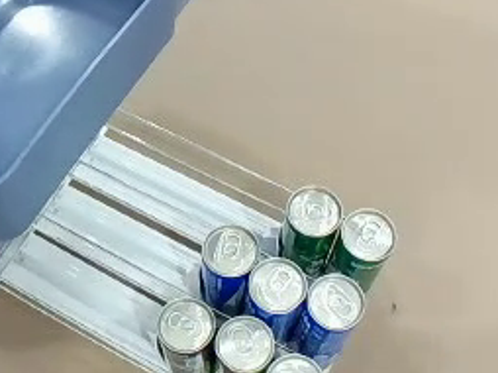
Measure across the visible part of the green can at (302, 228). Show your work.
Actual span ≈ 4.6 cm
Endpoints: (284, 223), (333, 237)
Span in pixels = √((333 − 284)² + (237 − 223)²) = 51 px
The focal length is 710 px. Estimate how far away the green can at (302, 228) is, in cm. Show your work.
Depth = focal length × actual span ÷ span in pixels = 710 × 4.6 ÷ 51 = 64.0 cm
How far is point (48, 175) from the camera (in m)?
0.530
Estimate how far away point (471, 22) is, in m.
0.890
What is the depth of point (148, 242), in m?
0.778
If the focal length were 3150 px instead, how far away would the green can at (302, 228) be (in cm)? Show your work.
Depth = focal length × actual span ÷ span in pixels = 3150 × 4.6 ÷ 51 = 284.1 cm
